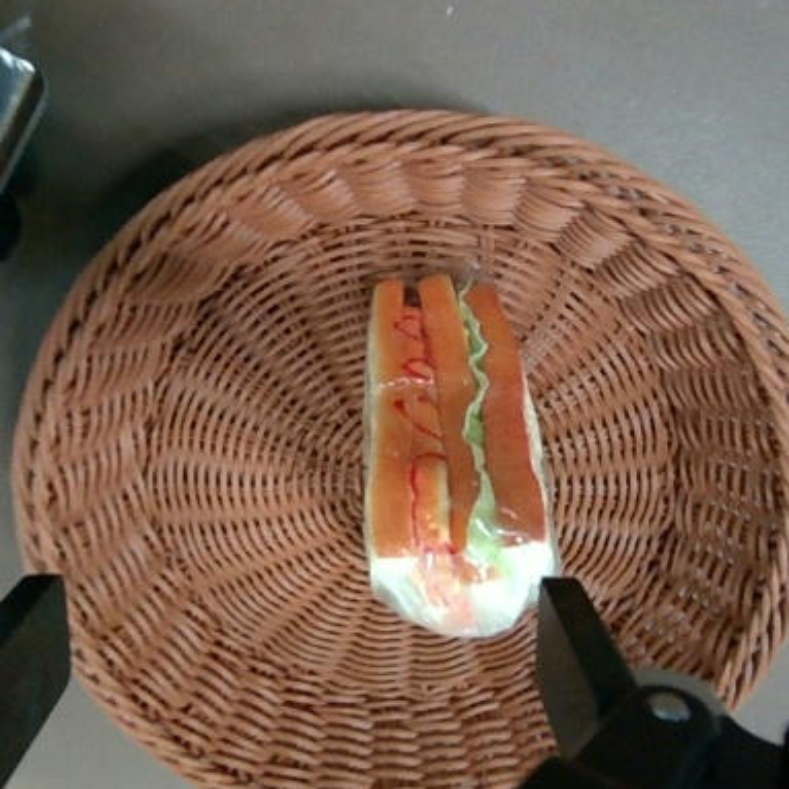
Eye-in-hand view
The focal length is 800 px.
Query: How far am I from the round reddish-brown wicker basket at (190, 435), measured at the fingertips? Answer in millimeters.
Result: around 176 mm
